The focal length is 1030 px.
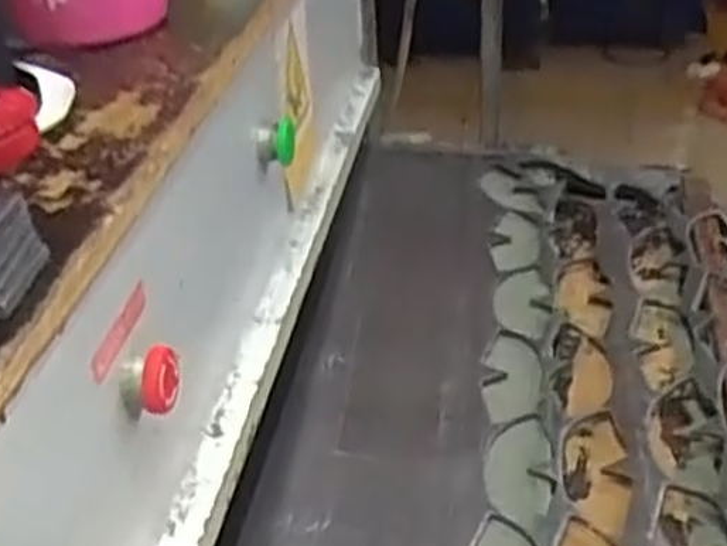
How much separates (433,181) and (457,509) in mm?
531

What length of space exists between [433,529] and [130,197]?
0.35m

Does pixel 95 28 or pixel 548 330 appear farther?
pixel 548 330

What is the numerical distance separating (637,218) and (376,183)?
0.30m

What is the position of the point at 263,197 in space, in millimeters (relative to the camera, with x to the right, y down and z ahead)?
(-86, -65, 915)

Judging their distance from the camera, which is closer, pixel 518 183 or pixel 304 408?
pixel 304 408

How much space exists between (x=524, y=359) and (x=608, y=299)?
0.459 feet

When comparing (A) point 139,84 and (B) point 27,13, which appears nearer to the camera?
(A) point 139,84

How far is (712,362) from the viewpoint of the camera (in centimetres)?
89.5

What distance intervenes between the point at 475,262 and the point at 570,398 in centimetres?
23.2

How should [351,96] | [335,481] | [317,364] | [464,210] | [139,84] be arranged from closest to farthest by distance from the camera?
[139,84], [335,481], [317,364], [464,210], [351,96]

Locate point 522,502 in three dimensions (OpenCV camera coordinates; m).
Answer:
(0.125, 0.180, 0.791)

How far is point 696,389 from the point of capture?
885 millimetres

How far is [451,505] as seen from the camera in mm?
800

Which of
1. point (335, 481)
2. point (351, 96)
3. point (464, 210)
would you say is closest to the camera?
point (335, 481)

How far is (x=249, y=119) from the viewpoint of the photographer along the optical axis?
85.7cm

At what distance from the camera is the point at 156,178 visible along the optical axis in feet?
2.10

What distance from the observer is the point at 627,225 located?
1146 millimetres

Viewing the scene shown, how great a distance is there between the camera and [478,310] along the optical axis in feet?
3.35

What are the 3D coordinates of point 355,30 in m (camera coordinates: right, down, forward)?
(-0.009, -0.314, 1.375)

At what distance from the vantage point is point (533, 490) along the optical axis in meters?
0.80

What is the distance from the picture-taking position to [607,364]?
0.94 metres

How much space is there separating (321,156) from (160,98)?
43.6 centimetres
